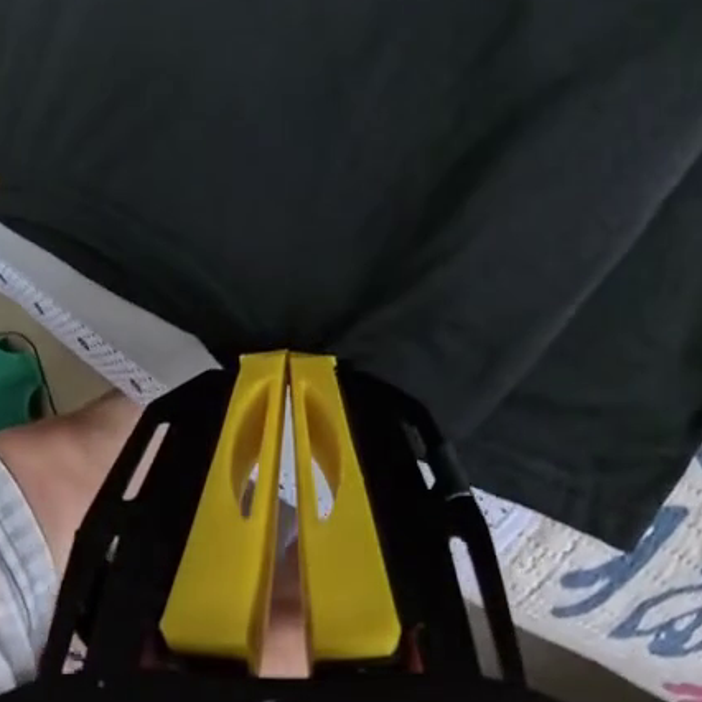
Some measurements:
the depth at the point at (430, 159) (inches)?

8 in

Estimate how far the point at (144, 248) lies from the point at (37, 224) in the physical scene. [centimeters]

12 cm

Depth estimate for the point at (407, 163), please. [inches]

8 in

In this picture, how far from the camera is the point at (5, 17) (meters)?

0.26 m

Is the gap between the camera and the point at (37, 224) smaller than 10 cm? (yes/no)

no

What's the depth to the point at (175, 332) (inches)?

11 in

